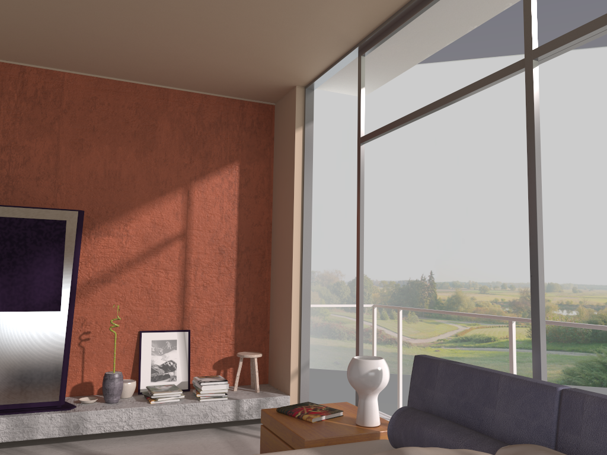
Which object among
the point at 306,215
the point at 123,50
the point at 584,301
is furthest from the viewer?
the point at 584,301

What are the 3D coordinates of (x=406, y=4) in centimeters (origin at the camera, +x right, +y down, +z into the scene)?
(69, -149, 351)

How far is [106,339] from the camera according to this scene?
15.4 ft

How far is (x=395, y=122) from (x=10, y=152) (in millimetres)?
3269

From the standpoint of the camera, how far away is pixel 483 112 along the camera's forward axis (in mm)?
20993

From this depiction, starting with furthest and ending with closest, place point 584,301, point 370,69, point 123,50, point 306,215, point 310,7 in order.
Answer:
point 584,301 > point 306,215 > point 370,69 > point 123,50 > point 310,7

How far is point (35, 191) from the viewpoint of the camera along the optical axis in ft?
15.0

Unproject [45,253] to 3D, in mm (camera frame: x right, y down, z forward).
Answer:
(-2052, 205, 4188)

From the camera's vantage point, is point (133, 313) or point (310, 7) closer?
point (310, 7)

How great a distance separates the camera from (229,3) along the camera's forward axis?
3.55 m

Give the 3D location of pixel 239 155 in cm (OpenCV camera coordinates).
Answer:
(-65, -73, 534)

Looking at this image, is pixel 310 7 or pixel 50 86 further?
pixel 50 86

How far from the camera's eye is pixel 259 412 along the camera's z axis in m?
4.61

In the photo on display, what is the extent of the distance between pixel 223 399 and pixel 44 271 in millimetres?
1809

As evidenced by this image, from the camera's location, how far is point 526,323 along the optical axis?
64.9ft

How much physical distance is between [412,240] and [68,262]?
1813 centimetres

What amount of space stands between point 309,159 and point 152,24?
5.99 feet

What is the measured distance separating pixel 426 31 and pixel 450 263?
700 inches

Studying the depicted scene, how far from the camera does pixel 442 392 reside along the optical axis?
90.8 inches

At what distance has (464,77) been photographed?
21.3 meters

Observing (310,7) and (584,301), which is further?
(584,301)

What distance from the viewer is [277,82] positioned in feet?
16.2

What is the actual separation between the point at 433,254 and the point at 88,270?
17778 millimetres
